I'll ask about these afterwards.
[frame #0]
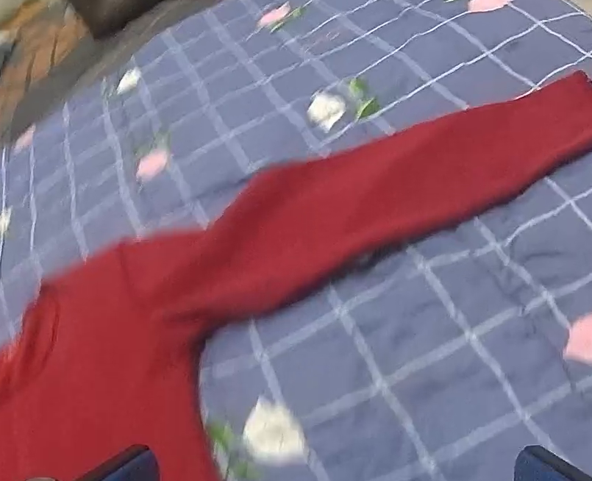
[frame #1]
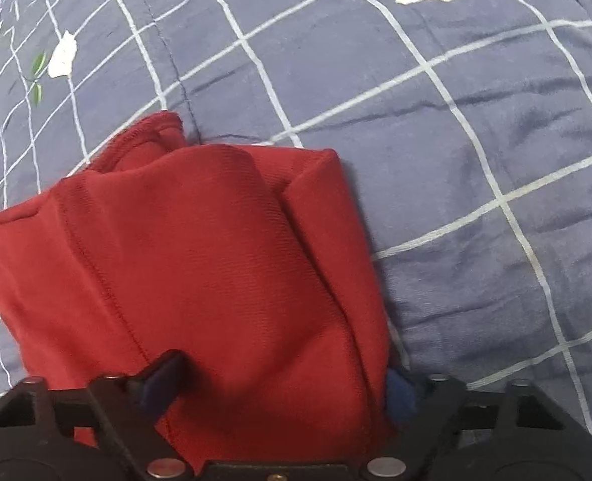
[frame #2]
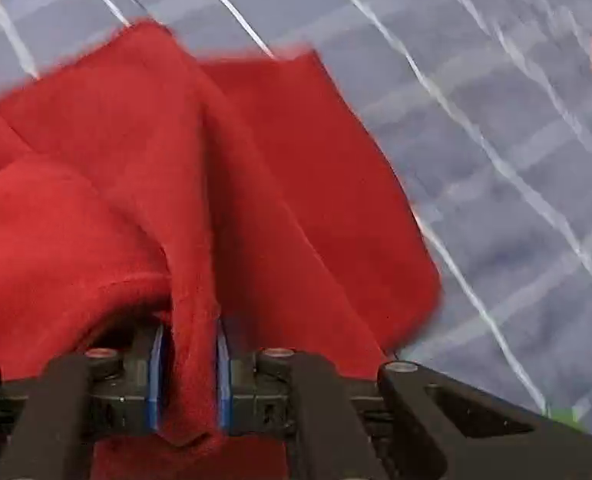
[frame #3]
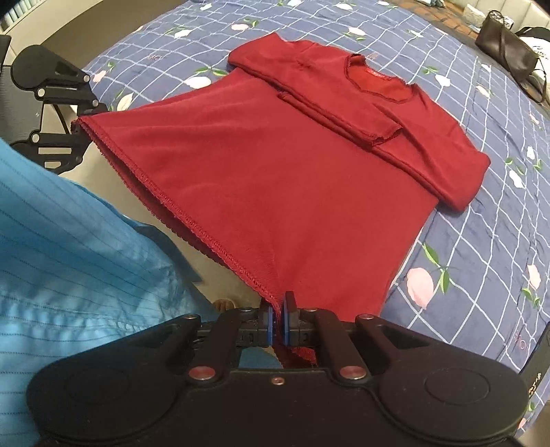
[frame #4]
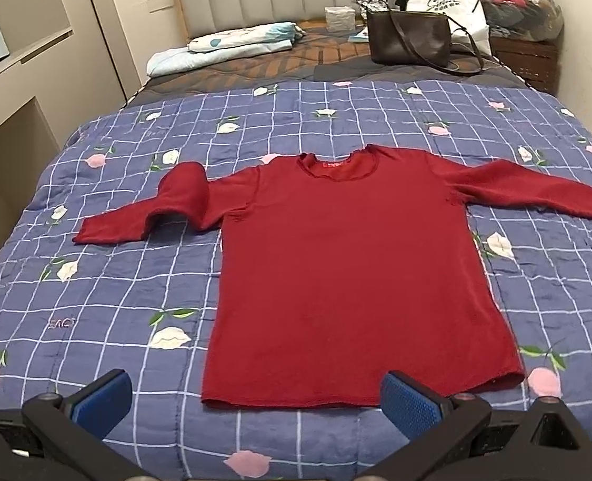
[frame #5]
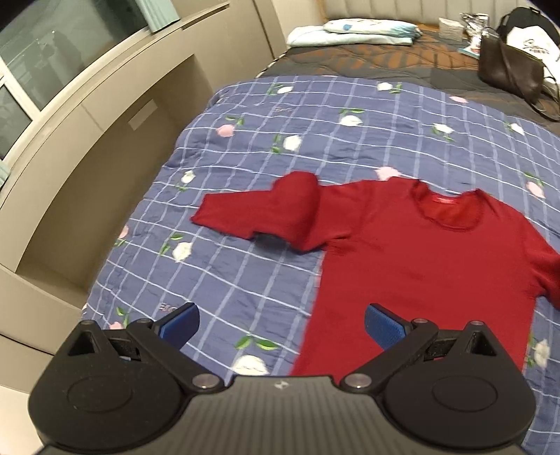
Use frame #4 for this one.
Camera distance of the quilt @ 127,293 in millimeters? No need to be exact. The depth is 561 millimeters.
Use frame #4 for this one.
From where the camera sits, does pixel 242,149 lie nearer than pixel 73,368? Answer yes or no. No
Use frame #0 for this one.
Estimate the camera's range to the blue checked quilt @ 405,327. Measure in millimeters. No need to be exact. 368 millimeters from the camera.
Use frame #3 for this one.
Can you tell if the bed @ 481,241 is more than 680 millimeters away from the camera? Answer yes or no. No
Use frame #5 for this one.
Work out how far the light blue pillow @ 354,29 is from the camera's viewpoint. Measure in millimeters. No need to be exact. 907 millimeters or so.
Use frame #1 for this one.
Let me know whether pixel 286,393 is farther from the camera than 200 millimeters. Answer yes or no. No
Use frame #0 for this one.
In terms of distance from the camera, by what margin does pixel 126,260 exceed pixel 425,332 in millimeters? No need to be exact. It's 159 millimeters deeper.
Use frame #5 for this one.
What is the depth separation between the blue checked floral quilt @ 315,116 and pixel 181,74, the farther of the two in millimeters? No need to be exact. Roughly 569 millimeters farther from the camera.
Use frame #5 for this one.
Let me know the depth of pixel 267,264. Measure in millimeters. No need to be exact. 463 millimeters, roughly.
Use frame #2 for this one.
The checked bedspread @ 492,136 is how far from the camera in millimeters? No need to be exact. About 313 millimeters from the camera.
